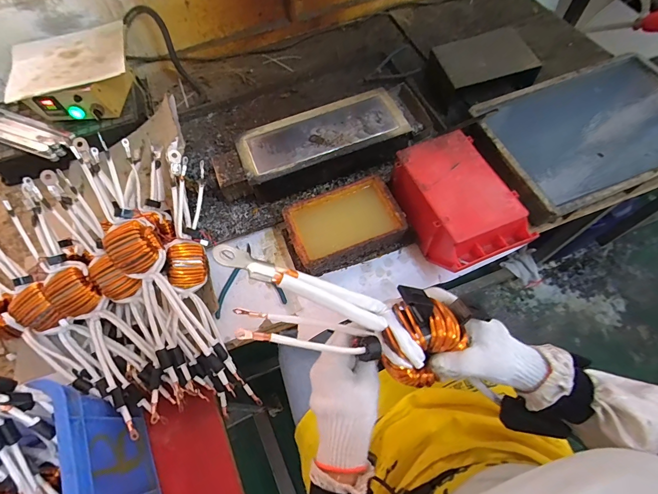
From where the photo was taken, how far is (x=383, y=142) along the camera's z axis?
0.68 meters

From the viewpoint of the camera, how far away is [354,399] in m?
0.31

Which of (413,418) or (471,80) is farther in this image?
(471,80)

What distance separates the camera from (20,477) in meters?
0.46

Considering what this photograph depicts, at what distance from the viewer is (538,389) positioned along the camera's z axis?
33.9 centimetres

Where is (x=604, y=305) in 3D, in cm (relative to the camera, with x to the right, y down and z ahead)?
(127.4, 26.9, 153.6)

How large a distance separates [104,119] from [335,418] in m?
0.86

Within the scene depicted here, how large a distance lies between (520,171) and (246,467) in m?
1.25

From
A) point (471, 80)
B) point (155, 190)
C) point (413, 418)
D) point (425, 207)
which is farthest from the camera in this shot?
point (471, 80)

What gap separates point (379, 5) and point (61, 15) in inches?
33.88

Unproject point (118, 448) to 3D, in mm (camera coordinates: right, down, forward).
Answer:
(-338, 324, 533)

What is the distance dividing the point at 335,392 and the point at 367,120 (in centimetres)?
56.7

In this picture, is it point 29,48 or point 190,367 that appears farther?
point 29,48

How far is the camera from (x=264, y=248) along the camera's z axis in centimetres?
67.1

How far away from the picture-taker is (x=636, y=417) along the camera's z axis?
0.31 metres

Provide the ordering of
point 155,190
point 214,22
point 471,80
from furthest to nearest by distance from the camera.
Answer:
1. point 214,22
2. point 471,80
3. point 155,190

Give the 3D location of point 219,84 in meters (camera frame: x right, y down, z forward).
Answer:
(-0.303, -0.450, 0.922)

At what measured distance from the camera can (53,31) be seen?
83.8 cm

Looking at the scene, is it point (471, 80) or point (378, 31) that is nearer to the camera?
point (471, 80)

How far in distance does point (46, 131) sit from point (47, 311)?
480 millimetres

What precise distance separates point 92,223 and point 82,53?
1.573ft

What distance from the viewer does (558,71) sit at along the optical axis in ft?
3.35

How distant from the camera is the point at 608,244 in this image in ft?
5.60
